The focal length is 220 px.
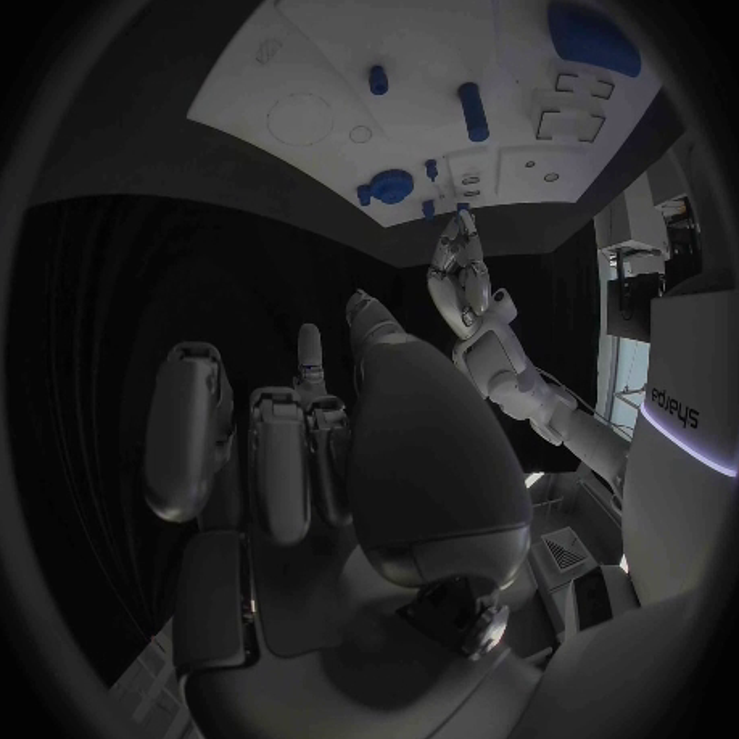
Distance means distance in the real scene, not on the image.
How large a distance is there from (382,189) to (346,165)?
59mm

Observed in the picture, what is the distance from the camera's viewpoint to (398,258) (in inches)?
27.50

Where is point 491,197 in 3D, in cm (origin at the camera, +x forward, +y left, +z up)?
(28.3, -20.6, 22.8)

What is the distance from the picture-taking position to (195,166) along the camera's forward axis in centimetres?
14.9

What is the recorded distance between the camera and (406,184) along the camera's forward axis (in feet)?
0.816

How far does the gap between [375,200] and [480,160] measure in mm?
174

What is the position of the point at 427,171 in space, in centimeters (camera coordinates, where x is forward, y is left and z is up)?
(22.3, -7.5, 19.9)

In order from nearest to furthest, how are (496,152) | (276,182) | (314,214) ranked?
(496,152) < (276,182) < (314,214)

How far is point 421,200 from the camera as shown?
320 millimetres

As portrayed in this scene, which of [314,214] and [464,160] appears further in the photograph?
[314,214]

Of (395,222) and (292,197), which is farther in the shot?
(395,222)

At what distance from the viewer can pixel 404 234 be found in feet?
1.599

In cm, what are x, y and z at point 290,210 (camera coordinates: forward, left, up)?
(31.0, 13.1, 21.6)

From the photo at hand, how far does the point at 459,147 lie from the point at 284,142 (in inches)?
7.65

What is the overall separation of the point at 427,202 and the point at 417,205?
0.076 ft

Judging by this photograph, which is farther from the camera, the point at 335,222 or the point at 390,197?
the point at 335,222

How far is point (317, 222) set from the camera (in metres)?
0.380

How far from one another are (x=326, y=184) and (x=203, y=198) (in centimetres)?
17.5

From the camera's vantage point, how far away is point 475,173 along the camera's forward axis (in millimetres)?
221

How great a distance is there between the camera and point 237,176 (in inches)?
7.62

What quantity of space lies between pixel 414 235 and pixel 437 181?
0.245m

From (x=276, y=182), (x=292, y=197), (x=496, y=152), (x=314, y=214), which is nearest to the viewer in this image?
(x=496, y=152)

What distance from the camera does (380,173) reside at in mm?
240
